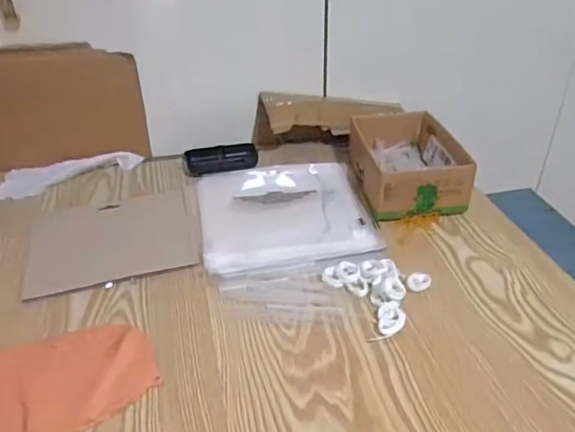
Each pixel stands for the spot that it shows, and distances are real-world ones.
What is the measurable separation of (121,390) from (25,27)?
52.5cm

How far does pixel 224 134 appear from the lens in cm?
82.7

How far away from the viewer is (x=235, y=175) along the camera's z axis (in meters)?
0.776

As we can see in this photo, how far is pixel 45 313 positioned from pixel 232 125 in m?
0.407

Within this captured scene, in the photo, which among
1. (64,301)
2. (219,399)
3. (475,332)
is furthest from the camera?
(64,301)

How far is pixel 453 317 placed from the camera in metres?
0.537

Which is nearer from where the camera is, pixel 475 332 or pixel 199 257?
pixel 475 332

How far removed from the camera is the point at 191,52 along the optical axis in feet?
2.506

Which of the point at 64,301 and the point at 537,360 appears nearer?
the point at 537,360

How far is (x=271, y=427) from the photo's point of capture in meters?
0.435

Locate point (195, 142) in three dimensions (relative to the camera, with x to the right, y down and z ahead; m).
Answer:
(-0.147, -0.117, 0.825)

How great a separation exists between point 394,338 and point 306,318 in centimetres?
9.2

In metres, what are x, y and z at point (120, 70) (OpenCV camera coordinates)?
(-0.249, -0.216, 0.770)

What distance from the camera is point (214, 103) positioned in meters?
0.805

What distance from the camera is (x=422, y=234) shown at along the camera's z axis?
65.0 cm

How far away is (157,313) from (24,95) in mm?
432

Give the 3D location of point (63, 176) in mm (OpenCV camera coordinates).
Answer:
(-339, -59, 779)

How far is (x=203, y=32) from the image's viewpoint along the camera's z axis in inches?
29.75

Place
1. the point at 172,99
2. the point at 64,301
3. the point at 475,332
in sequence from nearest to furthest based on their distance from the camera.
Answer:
the point at 475,332 < the point at 64,301 < the point at 172,99

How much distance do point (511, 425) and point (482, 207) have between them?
0.333 metres

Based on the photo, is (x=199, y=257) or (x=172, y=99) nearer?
(x=199, y=257)

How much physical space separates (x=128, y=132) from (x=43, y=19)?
0.193 m

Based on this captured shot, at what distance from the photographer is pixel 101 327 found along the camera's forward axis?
1.745 ft
